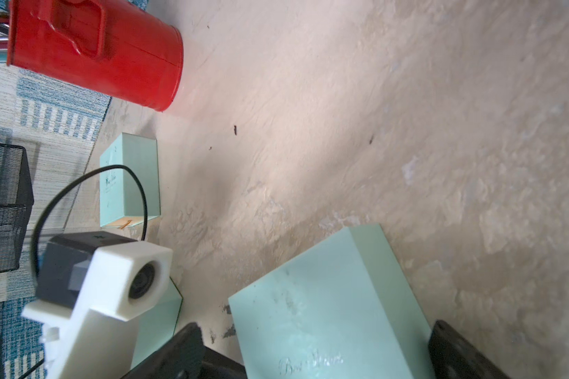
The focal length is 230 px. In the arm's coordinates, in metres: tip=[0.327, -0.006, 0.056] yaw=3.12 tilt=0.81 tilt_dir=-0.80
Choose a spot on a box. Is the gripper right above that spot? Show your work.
Box: pixel (333, 327)
Spot straight below the gripper: (324, 332)
Gap right in the image ≈ 0.005 m
Gap up in the image ≈ 0.003 m
Image right, in the arm's axes = (cos(yaw), sin(yaw)) = (cos(3.12), sin(3.12)) = (-1.000, 0.022)
Image up, in the arm's axes = (-sin(yaw), cos(yaw)) = (-0.022, -1.000)
Move = gap right × image right + gap up × image up = 0.005 × (-1.000, 0.022) + 0.003 × (-0.022, -1.000) = (-0.005, -0.003) m
New position = tip + move = (0.327, -0.006) + (-0.005, -0.003) = (0.322, -0.009) m
Length of the move = √((-0.005)² + (-0.003)²) = 0.006 m
Lined up (within 0.02 m)? 0.006 < 0.02, so yes
